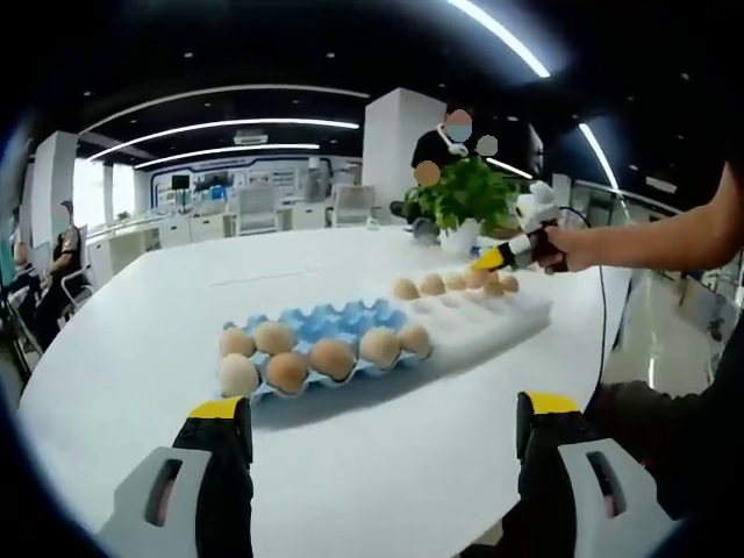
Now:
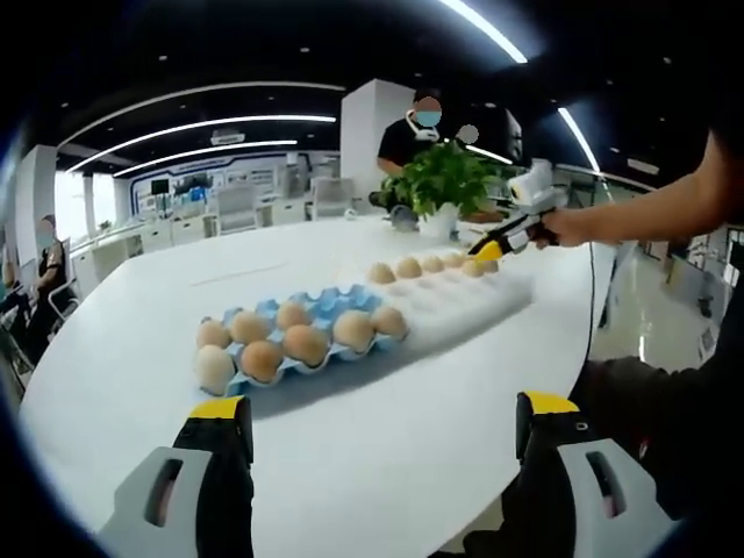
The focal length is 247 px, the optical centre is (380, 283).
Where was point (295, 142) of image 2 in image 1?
[318, 146]
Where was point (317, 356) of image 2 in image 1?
[343, 371]
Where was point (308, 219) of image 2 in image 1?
[328, 224]
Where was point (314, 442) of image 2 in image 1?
[336, 454]
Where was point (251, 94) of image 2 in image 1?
[275, 96]
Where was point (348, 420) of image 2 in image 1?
[369, 434]
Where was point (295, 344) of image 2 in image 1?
[322, 358]
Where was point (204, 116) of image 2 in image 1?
[227, 116]
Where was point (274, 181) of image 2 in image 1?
[296, 184]
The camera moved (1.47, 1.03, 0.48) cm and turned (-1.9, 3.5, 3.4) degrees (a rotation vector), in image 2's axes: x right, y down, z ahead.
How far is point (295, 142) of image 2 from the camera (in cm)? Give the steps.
Match in image 1: (318, 146)
Lens distortion: too large to triangulate
Depth: about 531.4 cm
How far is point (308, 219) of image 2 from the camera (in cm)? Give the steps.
Match in image 1: (328, 224)
Lens distortion: small
Without the rotation = (328, 224) rotated by (1.9, -3.5, -3.4) degrees = (308, 218)
Disparity in y = 218 - 219 = -1 px, too small to triangulate
Depth: about 275.5 cm
